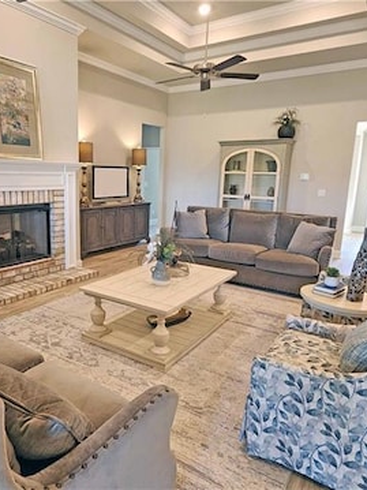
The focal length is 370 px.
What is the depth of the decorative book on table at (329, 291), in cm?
283.4
